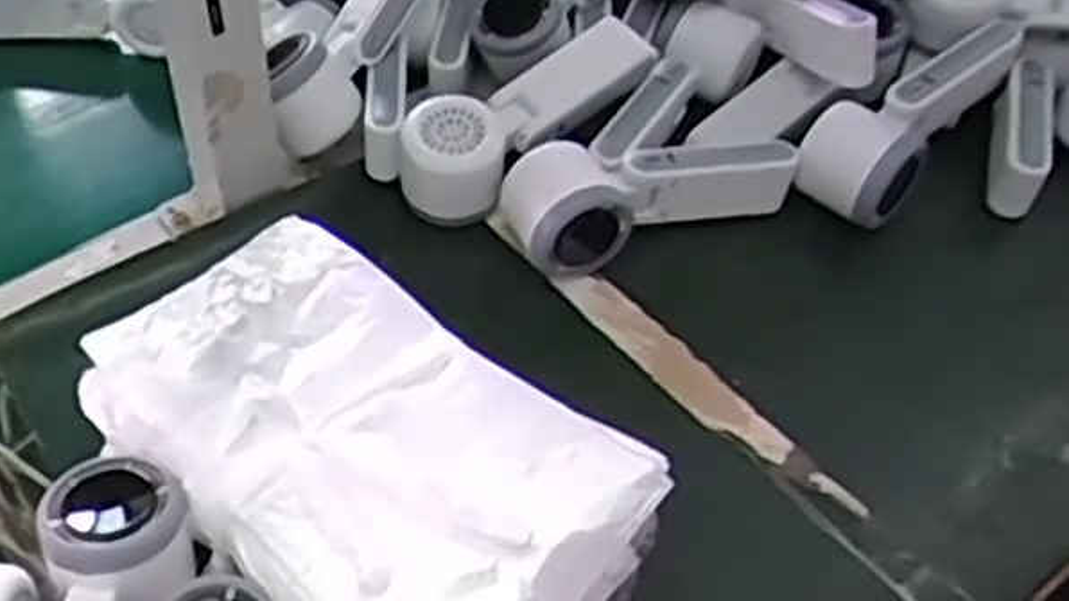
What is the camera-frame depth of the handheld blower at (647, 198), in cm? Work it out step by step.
Edges: (498, 207), (780, 207)
Real span across the line of sight ≈ 15.6 cm
Span in pixels = 780 - 498 = 282 px
Focal length ≈ 1150 px
Depth = focal length · real span / span in pixels = 1150 · 15.6 / 282 = 63.6 cm
